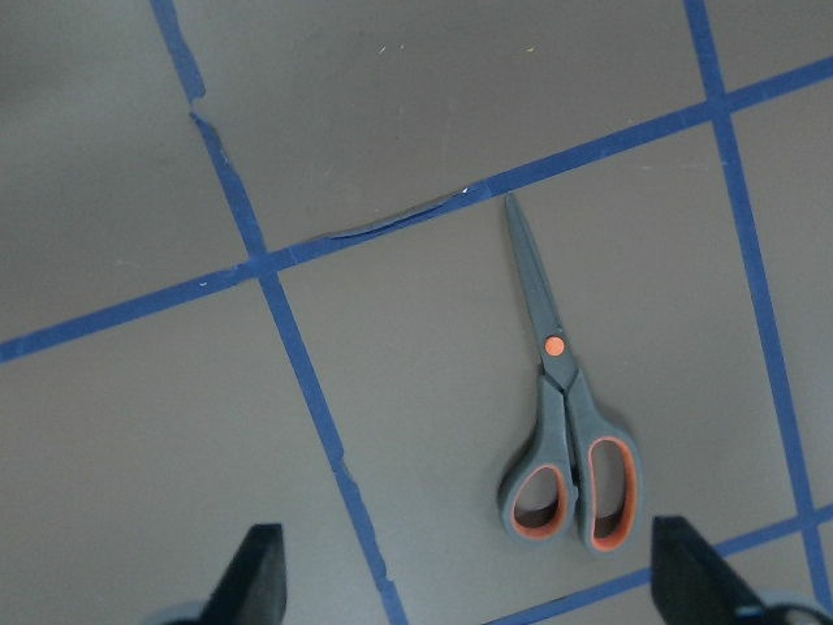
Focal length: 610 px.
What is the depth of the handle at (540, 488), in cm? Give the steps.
Real size ≈ 7.3 cm
Edges: (522, 540), (566, 419)
Size in pixels = sqrt((566 - 522)^2 + (540 - 419)^2) = 129 px
Depth = focal length * real size / size in pixels = 610 * 7.3 / 129 = 34.5 cm
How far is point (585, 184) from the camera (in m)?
0.31
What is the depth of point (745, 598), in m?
0.11
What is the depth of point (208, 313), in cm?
30.6
